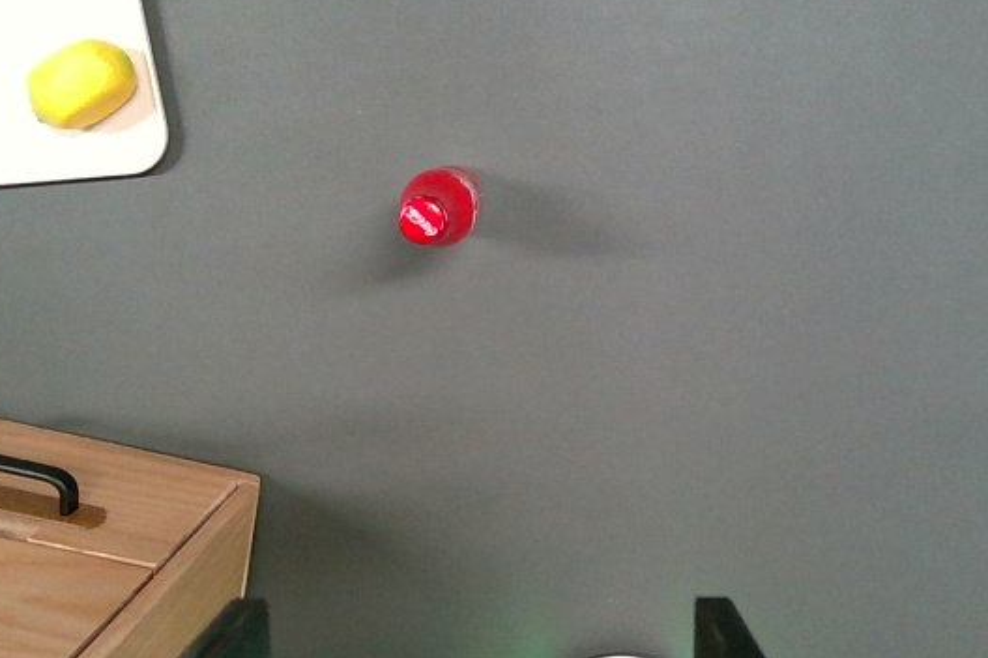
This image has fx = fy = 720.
- depth of the fruit
Reply in plain English.
- About 51.3 cm from the camera.
- What is the direct line distance between the fruit located at <85, 81> and the small red coke bottle located at <442, 199>? Reply in plain English.
- About 29.7 cm, straight-line.
- how long the fruit is? Reply in plain English.
- Around 7.7 cm long.
